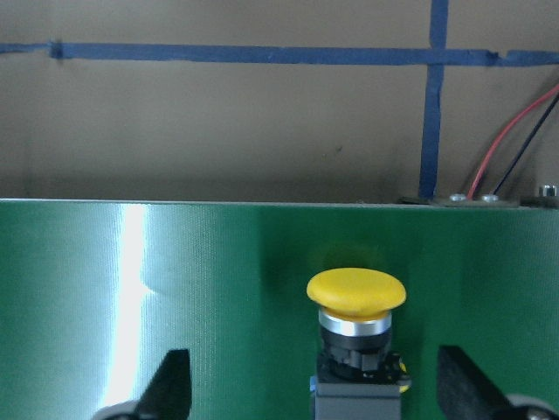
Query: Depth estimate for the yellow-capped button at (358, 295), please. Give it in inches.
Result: Depth: 6.4 in.
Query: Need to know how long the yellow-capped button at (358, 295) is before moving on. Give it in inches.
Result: 1.6 in, roughly.
